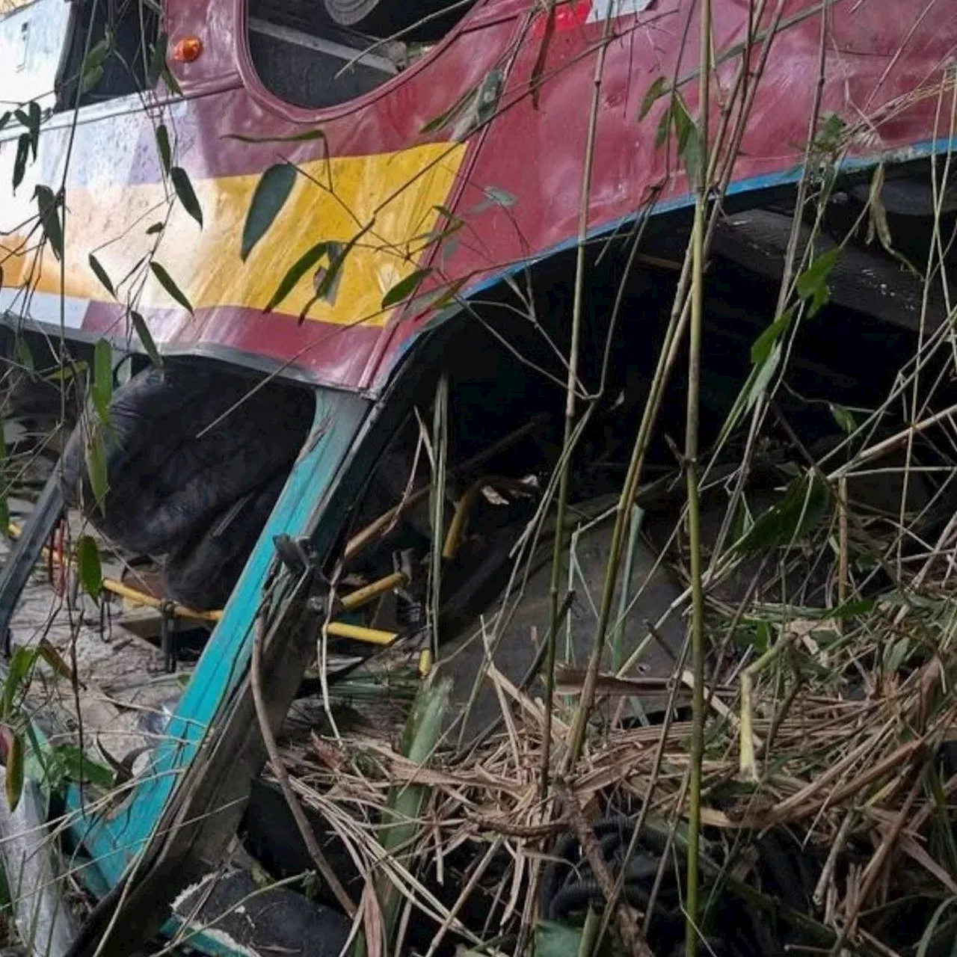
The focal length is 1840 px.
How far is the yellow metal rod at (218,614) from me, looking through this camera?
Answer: 176.1 in
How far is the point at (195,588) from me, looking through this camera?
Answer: 173.3 in
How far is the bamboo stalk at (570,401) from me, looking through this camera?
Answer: 107.0 in
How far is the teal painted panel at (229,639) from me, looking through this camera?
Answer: 139.5 in
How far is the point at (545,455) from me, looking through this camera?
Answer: 168.1 in
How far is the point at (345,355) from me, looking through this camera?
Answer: 141.6 in
